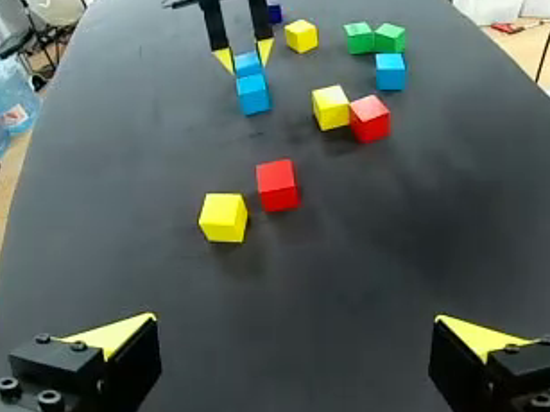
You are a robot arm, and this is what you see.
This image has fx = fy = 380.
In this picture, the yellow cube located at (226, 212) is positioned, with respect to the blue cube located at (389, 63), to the left.
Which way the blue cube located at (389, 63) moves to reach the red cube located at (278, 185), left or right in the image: left.
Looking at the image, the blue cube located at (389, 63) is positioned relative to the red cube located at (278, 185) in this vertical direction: up.
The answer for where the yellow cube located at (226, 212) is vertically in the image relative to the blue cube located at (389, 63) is down.
